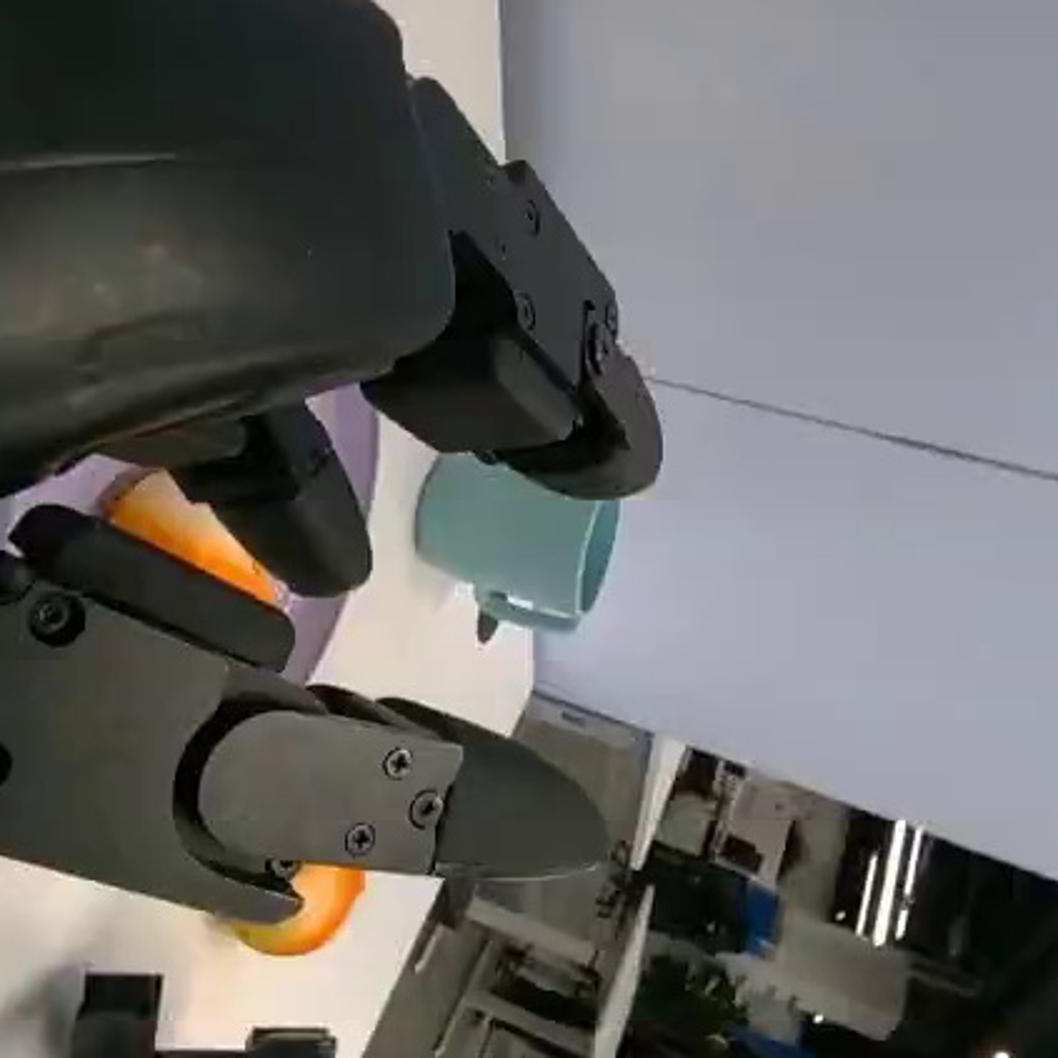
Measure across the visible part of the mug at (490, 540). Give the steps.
Physical size: about 11.6 cm
Edges: (416, 517), (604, 576)
Size in the image = sqrt((604 - 416)^2 + (576 - 517)^2) = 197 px
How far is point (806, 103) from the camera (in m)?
0.47
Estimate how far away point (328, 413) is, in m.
0.39
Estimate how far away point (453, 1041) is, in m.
4.33
